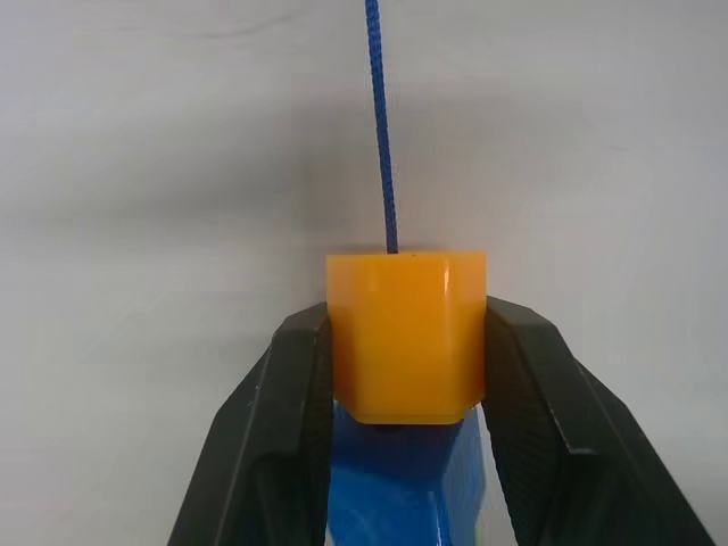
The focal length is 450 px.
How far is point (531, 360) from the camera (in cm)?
6.8
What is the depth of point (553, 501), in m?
0.06
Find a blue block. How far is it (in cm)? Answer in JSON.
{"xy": [398, 482], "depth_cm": 8.2}
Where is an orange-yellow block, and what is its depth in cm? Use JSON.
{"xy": [407, 337], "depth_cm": 8.1}
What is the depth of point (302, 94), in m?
0.11
